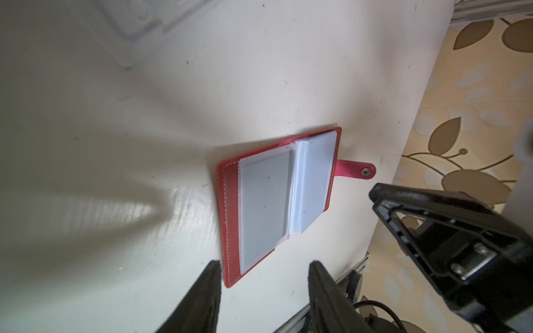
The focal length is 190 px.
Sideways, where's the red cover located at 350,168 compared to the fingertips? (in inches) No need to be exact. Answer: 4 to the right
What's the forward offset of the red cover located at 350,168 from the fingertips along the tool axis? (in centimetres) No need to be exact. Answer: 14
